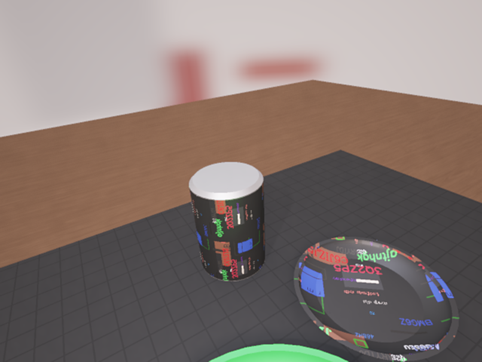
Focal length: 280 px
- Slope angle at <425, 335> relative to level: 30 deg
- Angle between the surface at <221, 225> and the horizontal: 90 deg
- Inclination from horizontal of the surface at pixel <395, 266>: 29 deg
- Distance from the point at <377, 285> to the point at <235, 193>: 17 cm
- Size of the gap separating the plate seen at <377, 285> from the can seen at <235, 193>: 4 cm
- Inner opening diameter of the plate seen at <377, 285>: 13 cm
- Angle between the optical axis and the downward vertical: 62 deg
